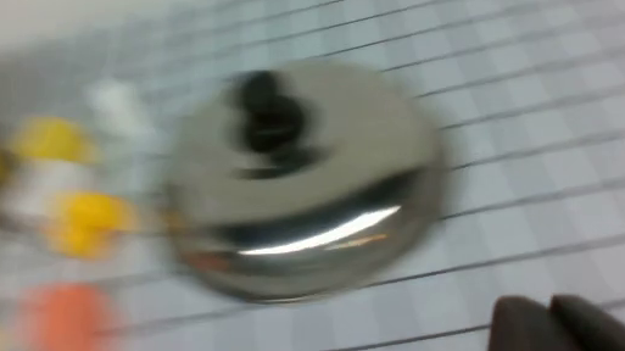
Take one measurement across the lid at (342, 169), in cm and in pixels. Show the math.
Actual size: about 18.1 cm
Opposite edges: (170, 211), (440, 146)
Apparent size = sqrt((440 - 170)^2 + (211 - 146)^2) = 278 px
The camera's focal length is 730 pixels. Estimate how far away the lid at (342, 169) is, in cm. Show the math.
Distance from the camera = focal length * actual size / apparent size = 730 * 18.1 / 278 = 47.5 cm
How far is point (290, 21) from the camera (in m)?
0.643
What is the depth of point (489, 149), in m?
0.466
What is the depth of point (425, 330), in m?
0.383
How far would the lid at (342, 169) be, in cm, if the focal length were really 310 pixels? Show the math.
Distance from the camera = focal length * actual size / apparent size = 310 * 18.1 / 278 = 20.2 cm
